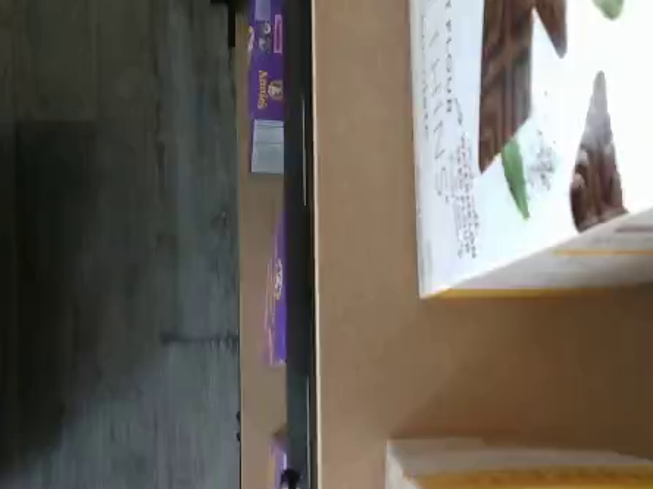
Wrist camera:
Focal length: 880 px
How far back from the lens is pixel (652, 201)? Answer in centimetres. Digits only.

11.6

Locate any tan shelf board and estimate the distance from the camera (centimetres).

(359, 223), 25.3 cm

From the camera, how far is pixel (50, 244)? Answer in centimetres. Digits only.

95.9

